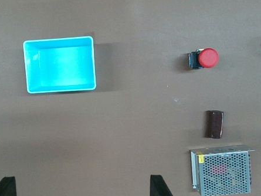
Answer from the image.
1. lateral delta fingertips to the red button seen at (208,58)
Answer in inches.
right: 8.9
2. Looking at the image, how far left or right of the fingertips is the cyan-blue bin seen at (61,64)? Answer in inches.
left: 3.1
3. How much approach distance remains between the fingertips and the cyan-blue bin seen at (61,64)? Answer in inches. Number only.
15.2
